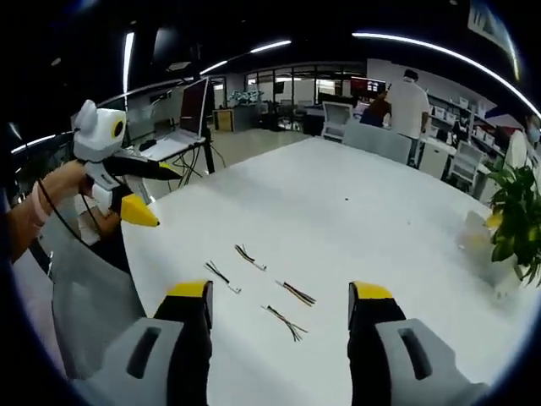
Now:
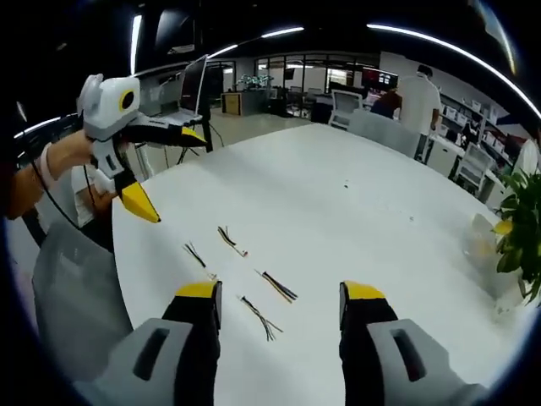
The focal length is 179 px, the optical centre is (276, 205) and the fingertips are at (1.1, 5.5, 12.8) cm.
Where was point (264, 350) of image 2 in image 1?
[291, 351]
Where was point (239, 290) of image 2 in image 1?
[264, 300]
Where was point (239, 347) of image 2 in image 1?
[268, 350]
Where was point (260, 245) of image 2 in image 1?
[277, 259]
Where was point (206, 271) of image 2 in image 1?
[230, 287]
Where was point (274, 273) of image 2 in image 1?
[292, 281]
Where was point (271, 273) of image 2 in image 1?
[290, 282]
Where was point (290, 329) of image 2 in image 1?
[313, 330]
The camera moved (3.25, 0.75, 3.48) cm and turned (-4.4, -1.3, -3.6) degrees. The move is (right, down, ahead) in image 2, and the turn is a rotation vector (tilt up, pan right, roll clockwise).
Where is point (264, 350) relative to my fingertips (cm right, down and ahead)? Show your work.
Match in image 1: (291, 351)
Lens distortion: too large to triangulate
Estimated depth ≈ 18.1 cm
Right of the camera ≈ -1.7 cm
Down from the camera ≈ 19.4 cm
From the fingertips = (right, down, depth) − fingertips = (-1.7, 19.4, 18.1) − (1.1, 5.5, 12.8) = (-2.8, 13.9, 5.3) cm
Would closing now pinch that exact spot? no
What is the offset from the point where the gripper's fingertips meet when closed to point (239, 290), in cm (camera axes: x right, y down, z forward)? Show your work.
Match in image 1: (264, 300)
Lens distortion: small
Without the rotation = (264, 300) rotated by (4.4, 1.3, 3.6) degrees = (263, 282)
Parallax in x = 263 − 239 = 24 px
Pixels from centre = 263 − 276 = -13 px
Depth = (focal length × move right − pixels from centre × move ahead) ÷ parallax = (179 × 3.25 − (-13) × 3.48) ÷ 24 = (581.75 − (-45.24)) ÷ 24 = 626.99 ÷ 24 = 26.1 cm
Right of the camera ≈ -6.0 cm
Down from the camera ≈ 13.7 cm
From the fingertips = (right, down, depth) − fingertips = (-6.0, 13.7, 26.1) − (1.1, 5.5, 12.8) = (-7.1, 8.2, 13.3) cm
Would closing now pinch that exact spot? no
